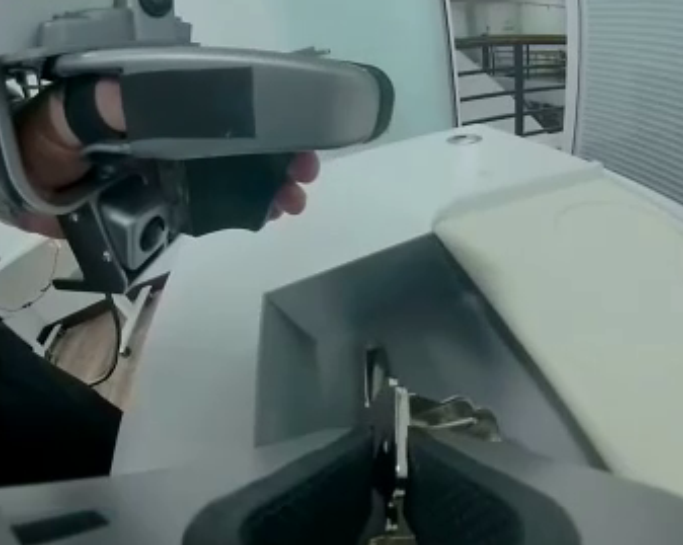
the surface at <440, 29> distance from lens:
1371 mm
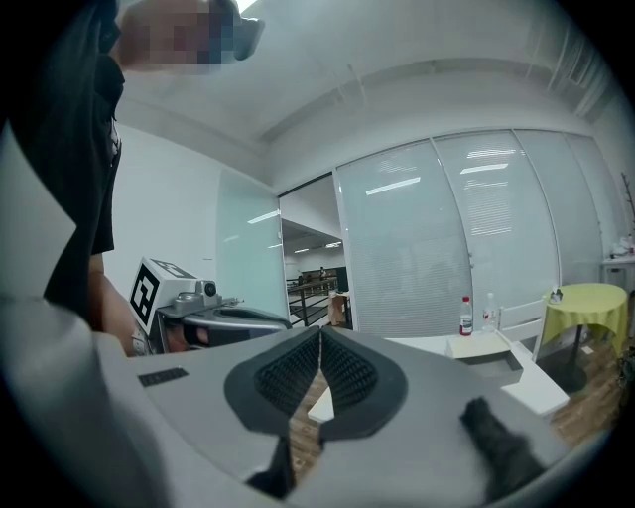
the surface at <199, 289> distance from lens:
157 mm
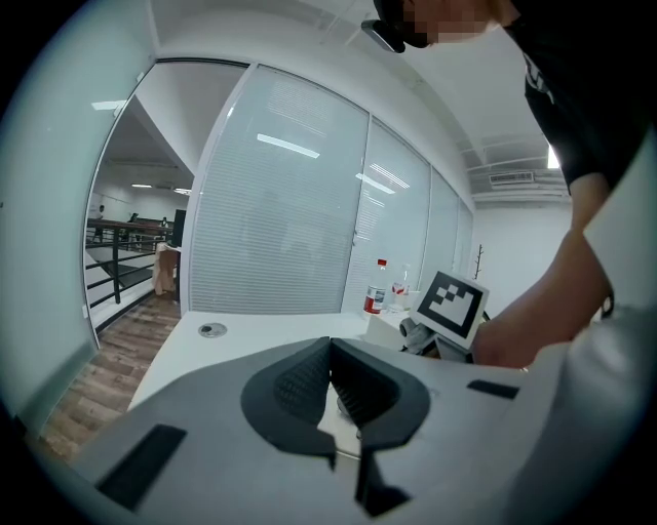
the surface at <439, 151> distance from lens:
1745 mm
